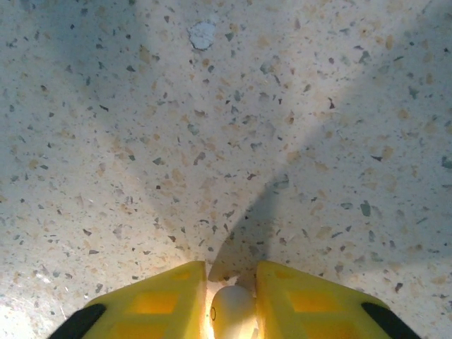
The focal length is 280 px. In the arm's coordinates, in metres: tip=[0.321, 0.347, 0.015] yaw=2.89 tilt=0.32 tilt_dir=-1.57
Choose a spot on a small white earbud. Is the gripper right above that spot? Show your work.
Small white earbud: at (234, 311)
Where the gripper would land: (231, 275)
Offset right in the image ≈ 0.002 m
Offset up in the image ≈ -0.005 m
Image right, in the arm's axes = (cos(yaw), sin(yaw)) = (cos(2.89), sin(2.89)) = (-0.969, 0.249)
Image up, in the arm's axes = (-sin(yaw), cos(yaw)) = (-0.249, -0.969)
Move = offset right * image right + offset up * image up = 0.002 * (-0.969, 0.249) + (-0.005) * (-0.249, -0.969) = (-0.001, 0.005) m
New position = tip + move = (0.321, 0.347) + (-0.001, 0.005) = (0.320, 0.352) m
Length of the move = sqrt((-0.001)^2 + 0.005^2) = 0.005 m
Lined up (within 0.02 m)? 0.005 < 0.02, so yes
